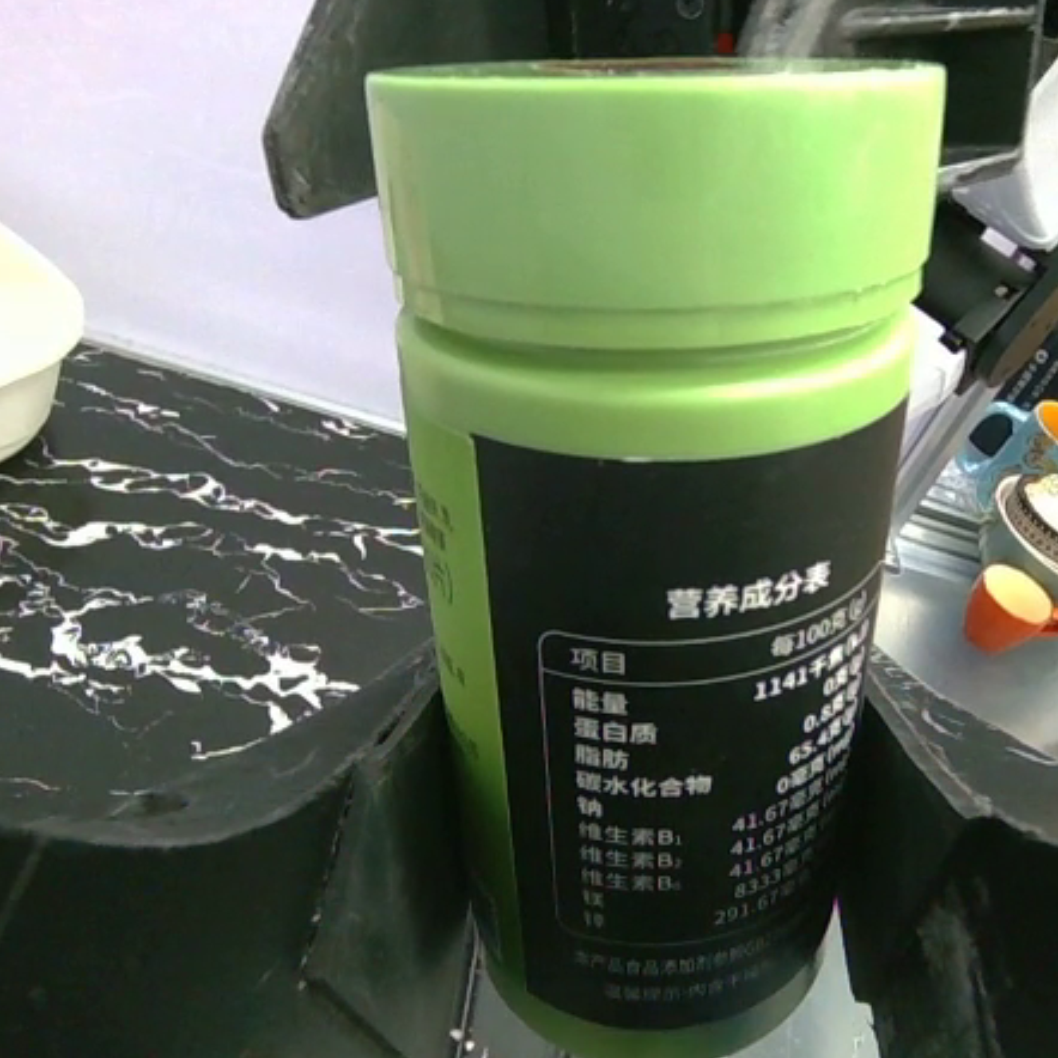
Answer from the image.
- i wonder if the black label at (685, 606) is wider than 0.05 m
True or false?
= False
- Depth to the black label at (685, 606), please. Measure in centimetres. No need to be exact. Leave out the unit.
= 8
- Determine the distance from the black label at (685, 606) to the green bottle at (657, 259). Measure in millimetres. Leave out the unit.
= 29
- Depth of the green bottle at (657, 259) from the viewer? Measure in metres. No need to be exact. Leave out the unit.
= 0.06
